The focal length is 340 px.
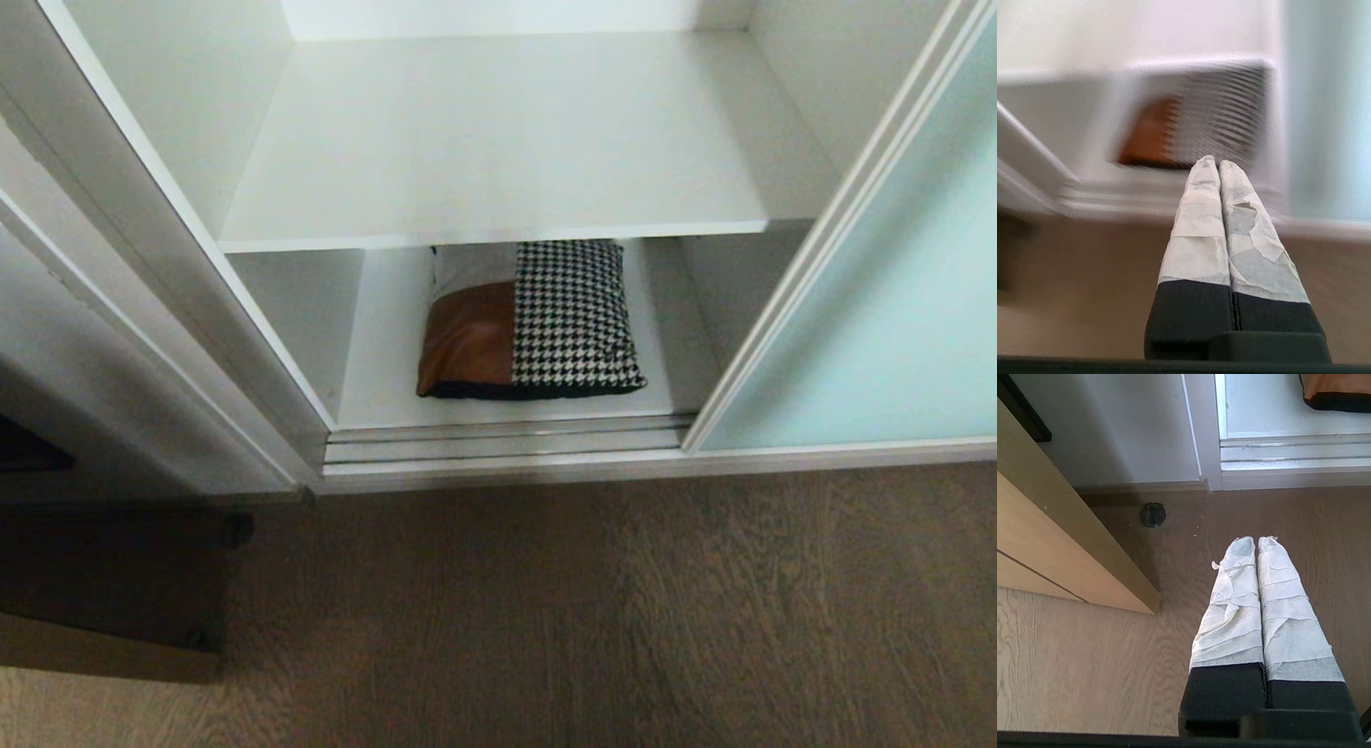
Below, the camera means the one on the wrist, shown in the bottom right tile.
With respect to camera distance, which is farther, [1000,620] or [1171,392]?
[1000,620]

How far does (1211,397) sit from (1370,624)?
0.549 meters

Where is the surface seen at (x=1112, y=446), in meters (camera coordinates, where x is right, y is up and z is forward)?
(-0.136, 0.221, 0.678)

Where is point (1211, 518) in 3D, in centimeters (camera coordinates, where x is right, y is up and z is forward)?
(6.9, 10.2, 82.1)

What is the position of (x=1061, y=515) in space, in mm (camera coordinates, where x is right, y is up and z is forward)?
(-118, 44, 347)

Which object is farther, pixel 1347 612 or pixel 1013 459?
pixel 1347 612

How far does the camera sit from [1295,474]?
2.560 ft

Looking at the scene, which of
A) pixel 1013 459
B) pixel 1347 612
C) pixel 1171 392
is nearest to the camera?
pixel 1013 459

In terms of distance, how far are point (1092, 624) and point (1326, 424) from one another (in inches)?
28.14

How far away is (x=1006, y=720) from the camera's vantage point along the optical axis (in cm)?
72.4

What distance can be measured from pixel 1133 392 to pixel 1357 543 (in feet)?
1.861

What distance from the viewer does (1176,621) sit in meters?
0.741

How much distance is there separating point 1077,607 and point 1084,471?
0.296 meters

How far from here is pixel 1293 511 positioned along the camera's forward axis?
2.620ft

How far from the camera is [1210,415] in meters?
0.611

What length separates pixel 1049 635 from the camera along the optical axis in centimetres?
76.8

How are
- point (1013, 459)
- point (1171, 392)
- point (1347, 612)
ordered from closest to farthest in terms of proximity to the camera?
point (1013, 459), point (1171, 392), point (1347, 612)

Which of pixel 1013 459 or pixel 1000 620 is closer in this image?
pixel 1013 459

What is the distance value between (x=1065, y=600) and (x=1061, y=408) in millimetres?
398

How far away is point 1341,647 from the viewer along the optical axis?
0.675 m

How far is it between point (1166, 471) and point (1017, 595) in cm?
43.7

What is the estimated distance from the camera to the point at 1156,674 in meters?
0.707

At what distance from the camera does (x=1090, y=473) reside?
2.502 ft
